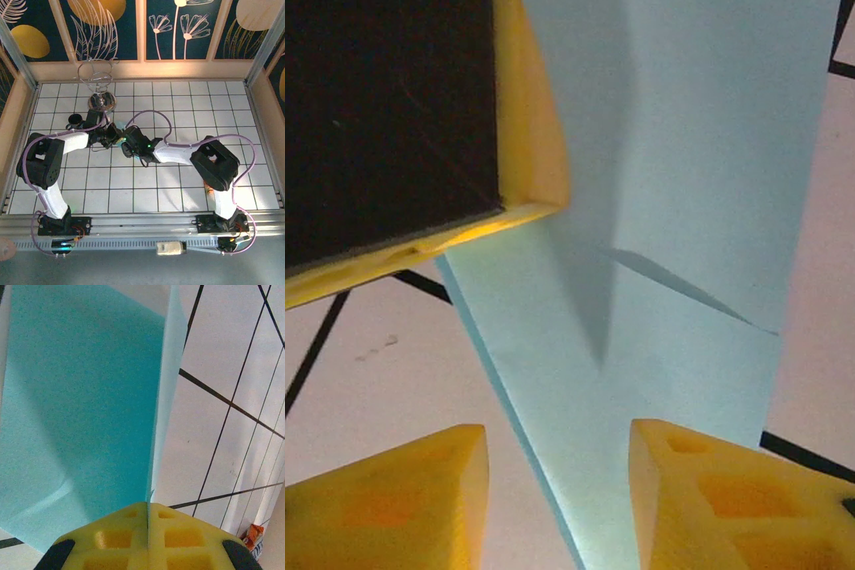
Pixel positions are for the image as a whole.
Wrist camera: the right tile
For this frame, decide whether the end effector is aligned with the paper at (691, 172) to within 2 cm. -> nope
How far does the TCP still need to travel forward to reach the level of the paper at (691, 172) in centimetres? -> 7.0 cm
